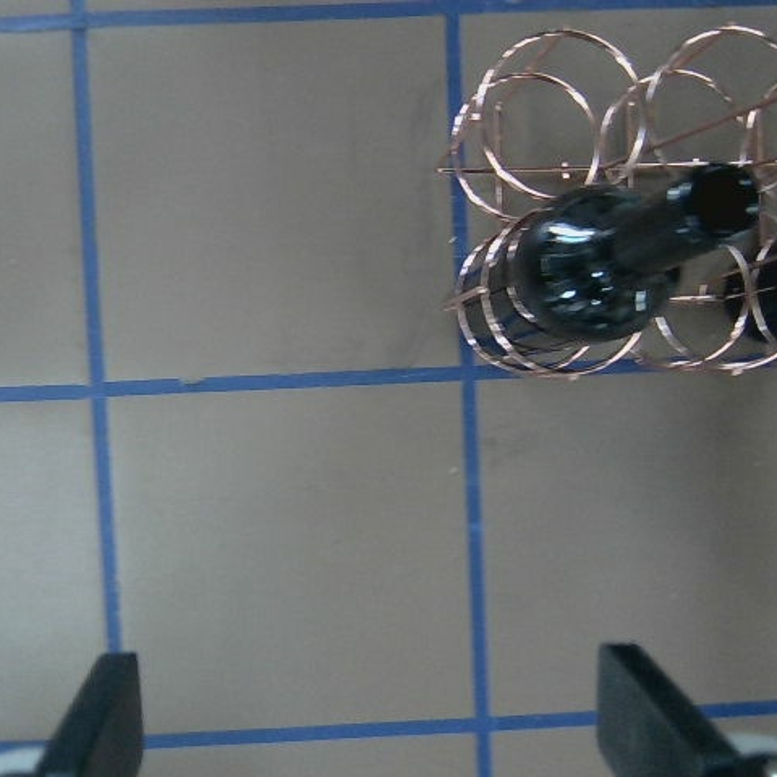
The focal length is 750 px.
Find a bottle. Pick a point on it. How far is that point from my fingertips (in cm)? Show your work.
Where the fingertips would meet: at (364, 664), depth ≈ 16.0 cm
Bottle: at (590, 271), depth ≈ 31.7 cm
Forward = object depth − fingertip depth = 31.7 − 16.0 = 15.7 cm
Right of the fingertips ≈ 10.6 cm
Down from the fingertips ≈ -10.8 cm
Distance = √(forward² + right² + down²) = √(15.7² + 10.6² + (-10.8)²) = 21.8 cm
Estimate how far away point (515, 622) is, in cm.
50.4
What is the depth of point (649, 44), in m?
0.487
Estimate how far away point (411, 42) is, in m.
0.484
